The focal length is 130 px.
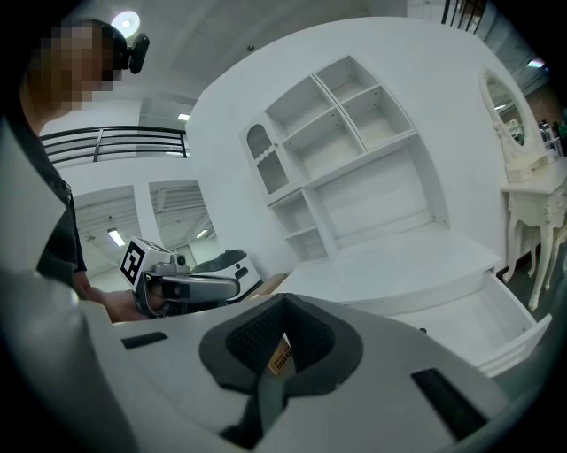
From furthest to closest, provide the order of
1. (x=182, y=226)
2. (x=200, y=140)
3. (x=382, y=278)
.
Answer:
(x=182, y=226)
(x=200, y=140)
(x=382, y=278)

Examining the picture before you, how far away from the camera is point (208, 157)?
5.255 feet

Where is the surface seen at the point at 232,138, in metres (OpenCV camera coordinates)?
(-0.587, -0.983, 1.288)

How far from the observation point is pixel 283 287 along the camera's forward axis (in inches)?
28.31

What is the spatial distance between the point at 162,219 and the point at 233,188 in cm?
244.8

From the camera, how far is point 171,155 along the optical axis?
1.75m

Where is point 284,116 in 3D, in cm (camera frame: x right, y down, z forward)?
(-0.1, -84.3, 85.9)

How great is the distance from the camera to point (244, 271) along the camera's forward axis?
118.9 cm

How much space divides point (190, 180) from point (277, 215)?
1.78m

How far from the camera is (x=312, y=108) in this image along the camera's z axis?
802 millimetres

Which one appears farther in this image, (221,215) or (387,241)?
(221,215)

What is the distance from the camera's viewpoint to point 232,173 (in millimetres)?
1398

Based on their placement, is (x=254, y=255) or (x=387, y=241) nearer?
(x=387, y=241)

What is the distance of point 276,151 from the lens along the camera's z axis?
79.0 cm

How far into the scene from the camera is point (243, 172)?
1303mm

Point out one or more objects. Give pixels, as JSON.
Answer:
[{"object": "open drawer", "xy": [496, 318]}]

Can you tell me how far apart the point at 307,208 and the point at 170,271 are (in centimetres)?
96.5

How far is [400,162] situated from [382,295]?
0.79 m
